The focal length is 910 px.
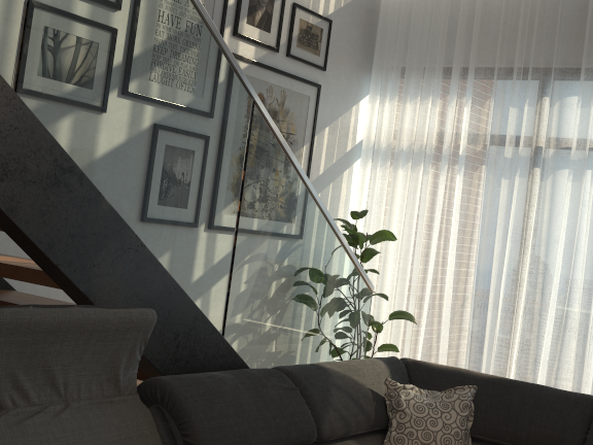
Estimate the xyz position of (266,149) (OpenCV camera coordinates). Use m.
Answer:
(-0.12, -0.29, 3.59)

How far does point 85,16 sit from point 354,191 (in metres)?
3.61

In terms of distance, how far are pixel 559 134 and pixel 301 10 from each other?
1.75 metres

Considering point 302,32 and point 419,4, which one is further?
point 419,4

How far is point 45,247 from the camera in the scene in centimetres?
274

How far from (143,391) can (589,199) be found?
3185 mm

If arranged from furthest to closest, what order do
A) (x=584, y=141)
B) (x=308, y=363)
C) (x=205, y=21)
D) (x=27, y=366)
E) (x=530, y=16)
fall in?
(x=530, y=16), (x=584, y=141), (x=308, y=363), (x=205, y=21), (x=27, y=366)

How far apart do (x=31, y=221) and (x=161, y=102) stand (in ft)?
2.16

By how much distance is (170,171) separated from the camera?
3181 millimetres

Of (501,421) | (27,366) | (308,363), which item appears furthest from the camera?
(308,363)

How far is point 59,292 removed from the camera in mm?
4325

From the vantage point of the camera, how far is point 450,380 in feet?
12.9

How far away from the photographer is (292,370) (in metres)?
3.48

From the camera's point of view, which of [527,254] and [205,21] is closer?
[205,21]

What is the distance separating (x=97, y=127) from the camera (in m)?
2.90

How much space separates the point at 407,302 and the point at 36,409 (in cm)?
360

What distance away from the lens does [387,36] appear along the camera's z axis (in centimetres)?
606

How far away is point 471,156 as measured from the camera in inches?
223

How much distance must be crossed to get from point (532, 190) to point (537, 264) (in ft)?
1.61

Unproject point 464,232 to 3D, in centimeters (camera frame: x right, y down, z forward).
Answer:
(106, 6, 567)

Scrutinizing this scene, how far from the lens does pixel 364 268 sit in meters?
6.05

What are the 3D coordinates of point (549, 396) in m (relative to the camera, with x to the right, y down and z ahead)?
(1.04, 0.71, 3.70)

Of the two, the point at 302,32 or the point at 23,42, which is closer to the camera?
the point at 23,42
